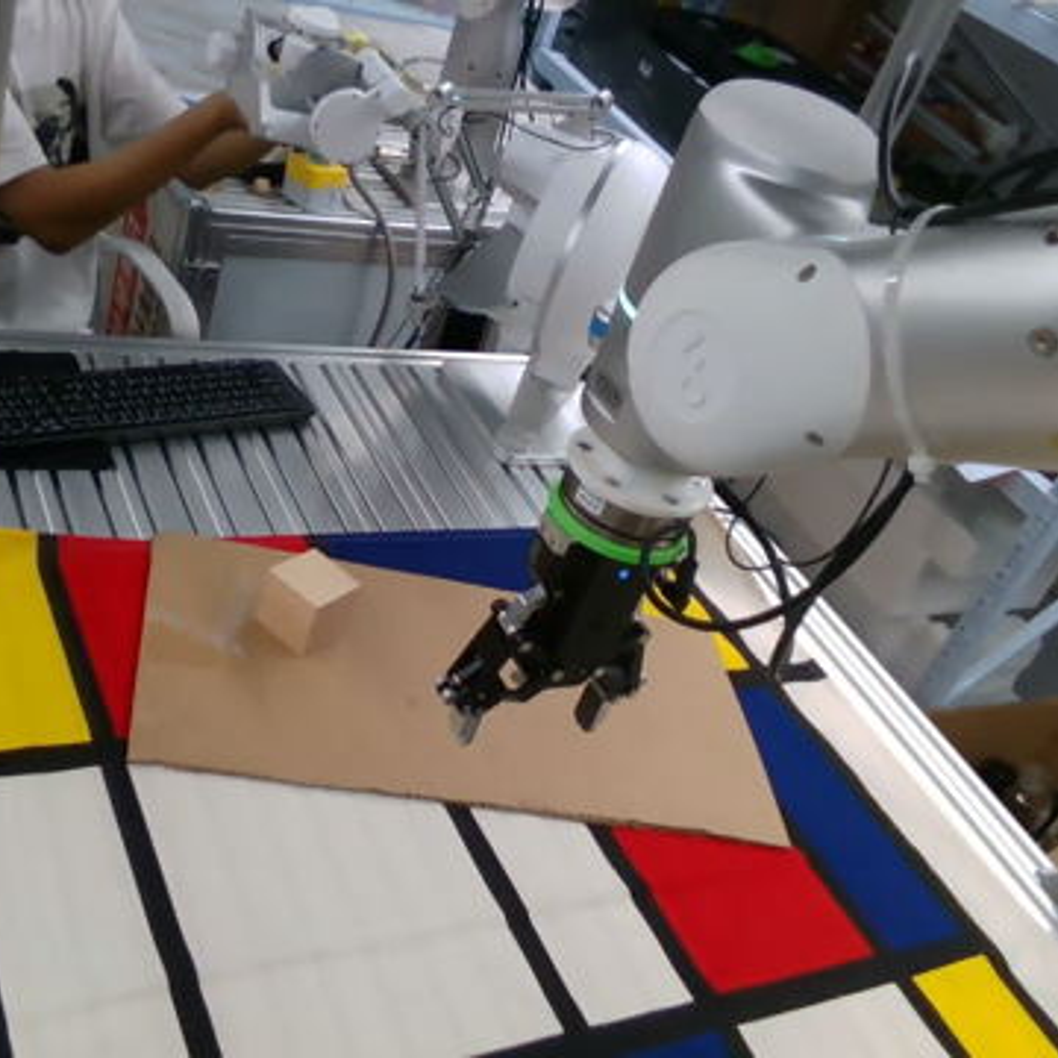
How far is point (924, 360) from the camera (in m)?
0.471
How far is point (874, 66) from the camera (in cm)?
62.8
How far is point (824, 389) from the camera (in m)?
0.505
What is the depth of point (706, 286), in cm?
53.8
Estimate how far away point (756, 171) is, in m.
0.630
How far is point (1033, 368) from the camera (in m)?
0.441
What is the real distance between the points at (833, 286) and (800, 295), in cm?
1.3
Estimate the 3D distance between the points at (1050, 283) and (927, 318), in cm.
4.4
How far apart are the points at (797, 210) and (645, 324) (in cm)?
10.3
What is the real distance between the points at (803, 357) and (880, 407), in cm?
3.5
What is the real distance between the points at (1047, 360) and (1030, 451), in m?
0.040
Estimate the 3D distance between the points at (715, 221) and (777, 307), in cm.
15.4
